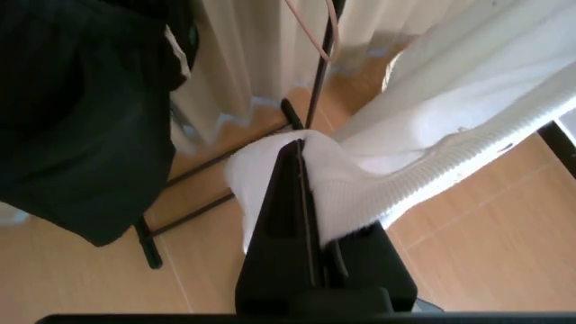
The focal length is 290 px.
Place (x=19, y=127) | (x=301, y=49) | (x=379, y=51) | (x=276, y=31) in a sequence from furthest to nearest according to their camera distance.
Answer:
(x=379, y=51)
(x=301, y=49)
(x=276, y=31)
(x=19, y=127)

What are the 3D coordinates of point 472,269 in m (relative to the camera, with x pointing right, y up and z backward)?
(0.737, -0.429, -1.160)

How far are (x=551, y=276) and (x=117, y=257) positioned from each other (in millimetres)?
1713

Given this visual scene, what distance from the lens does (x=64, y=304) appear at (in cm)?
110.2

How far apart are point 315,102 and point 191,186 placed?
648 millimetres

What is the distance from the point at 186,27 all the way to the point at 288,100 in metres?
0.78

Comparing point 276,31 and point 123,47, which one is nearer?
point 123,47

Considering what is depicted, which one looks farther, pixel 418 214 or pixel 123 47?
pixel 418 214

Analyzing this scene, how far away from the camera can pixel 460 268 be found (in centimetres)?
116.0

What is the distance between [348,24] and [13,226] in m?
1.56

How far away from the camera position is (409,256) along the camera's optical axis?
117.4 centimetres

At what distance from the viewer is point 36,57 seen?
0.766 feet

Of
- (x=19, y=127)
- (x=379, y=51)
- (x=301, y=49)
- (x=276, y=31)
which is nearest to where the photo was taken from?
(x=19, y=127)

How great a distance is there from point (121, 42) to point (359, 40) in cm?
106.4

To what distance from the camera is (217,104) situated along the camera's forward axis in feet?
3.85

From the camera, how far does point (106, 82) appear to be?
11.13 inches

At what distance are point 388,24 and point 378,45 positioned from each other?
147 millimetres

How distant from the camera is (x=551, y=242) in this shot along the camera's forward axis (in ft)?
3.91

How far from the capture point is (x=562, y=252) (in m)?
1.18

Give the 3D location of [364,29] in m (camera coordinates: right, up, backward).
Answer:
(0.295, 0.502, -1.116)

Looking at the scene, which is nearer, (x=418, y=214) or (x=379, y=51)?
(x=418, y=214)

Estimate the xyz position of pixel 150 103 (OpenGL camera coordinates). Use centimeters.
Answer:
(-17.6, 7.6, -37.9)

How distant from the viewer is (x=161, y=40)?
0.38 meters
